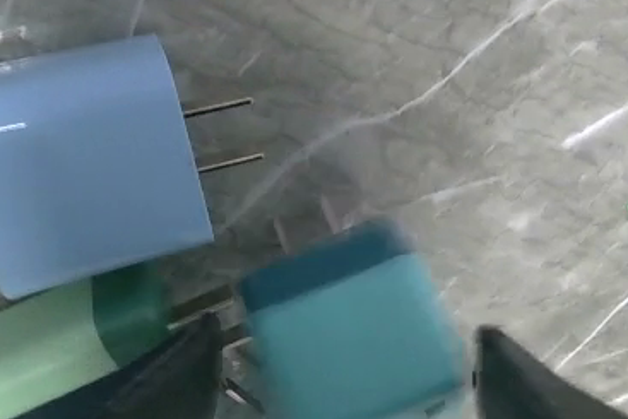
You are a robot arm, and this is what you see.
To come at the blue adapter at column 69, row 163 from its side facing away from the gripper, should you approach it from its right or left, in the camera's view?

left

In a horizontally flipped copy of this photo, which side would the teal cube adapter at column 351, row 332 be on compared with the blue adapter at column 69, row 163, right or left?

left

